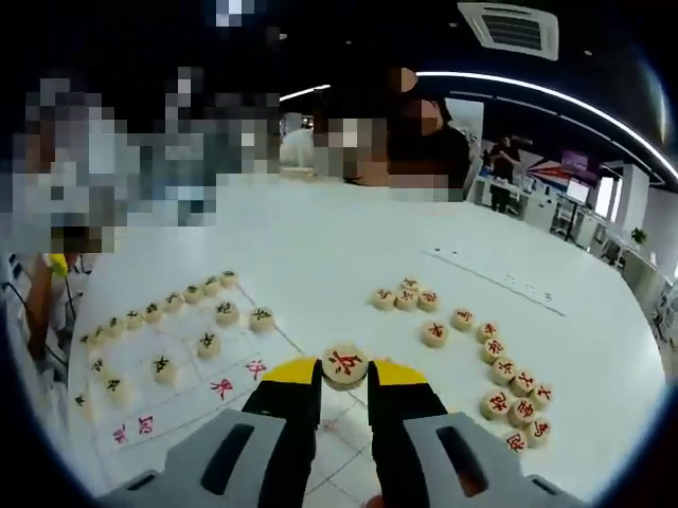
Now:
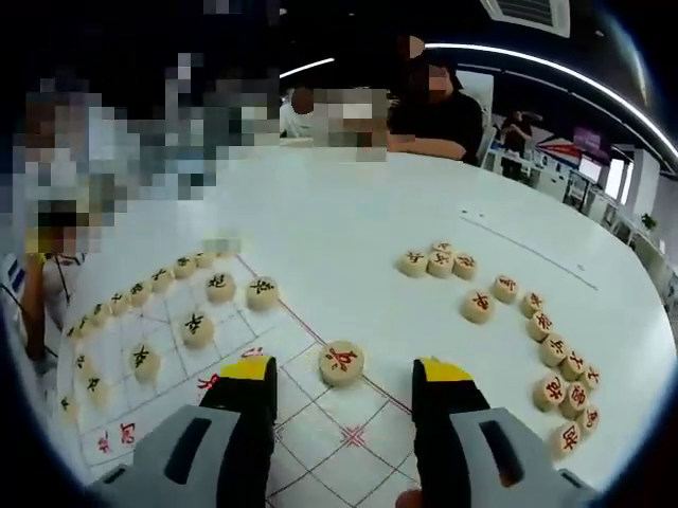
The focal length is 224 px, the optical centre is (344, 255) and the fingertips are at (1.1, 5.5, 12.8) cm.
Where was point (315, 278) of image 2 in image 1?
[303, 310]
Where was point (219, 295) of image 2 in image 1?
[226, 320]
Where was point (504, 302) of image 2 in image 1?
[461, 330]
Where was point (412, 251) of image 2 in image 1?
[383, 288]
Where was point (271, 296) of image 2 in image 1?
[268, 323]
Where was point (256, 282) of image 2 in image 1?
[257, 310]
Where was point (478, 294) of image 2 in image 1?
[435, 324]
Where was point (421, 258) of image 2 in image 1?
[389, 295]
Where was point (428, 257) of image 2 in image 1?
[395, 294]
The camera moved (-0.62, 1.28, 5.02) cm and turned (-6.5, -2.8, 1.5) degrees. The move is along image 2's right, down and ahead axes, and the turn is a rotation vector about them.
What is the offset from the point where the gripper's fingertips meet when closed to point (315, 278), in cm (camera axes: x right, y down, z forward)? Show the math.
In image 1: (303, 310)
Lens distortion: small
With the camera's turn undone = (303, 310) rotated by (6.5, 2.8, -1.5) degrees = (316, 284)
Shift in y = 284 - 278 = 6 px, too small to triangulate
Depth by eye ≈ 19.3 cm
Right of the camera = (x - centre x) * depth / focal length = (315 - 344) * 19.3 / 224 = -2.5 cm
Down from the camera = (y - centre y) * depth / focal length = (278 - 255) * 19.3 / 224 = 2.0 cm
Offset = (right, down, depth) - fingertips = (-2.5, 2.0, 19.3) - (1.1, 5.5, 12.8) = (-3.6, -3.5, 6.5) cm
Between the fingers? no
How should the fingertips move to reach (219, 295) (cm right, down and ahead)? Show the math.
In image 1: (226, 320)
Lens distortion: too large to triangulate
Depth by eye ≈ 16.2 cm
Right of the camera ≈ -10.3 cm
Down from the camera ≈ 3.3 cm
Offset = (right, down, depth) - fingertips = (-10.3, 3.3, 16.2) - (1.1, 5.5, 12.8) = (-11.4, -2.2, 3.4) cm
Between the fingers? no
